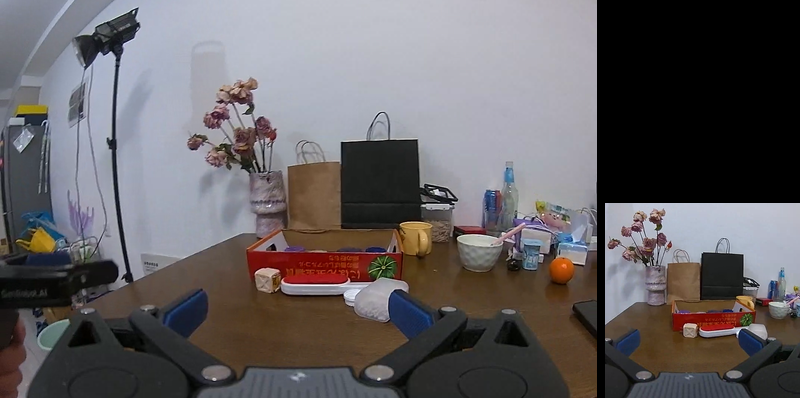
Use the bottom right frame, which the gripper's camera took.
In the real world, how wide is the cube at x=690, y=330, in millimeters? No need to be exact. -> About 49 mm
The red box at x=711, y=319 vs the brown desk at x=653, y=352, which is nearer the lens? -> The brown desk
Estimate how far from the lens the cube at x=690, y=330 is. I need it in millimeters. No need to be exact. -> About 498 mm
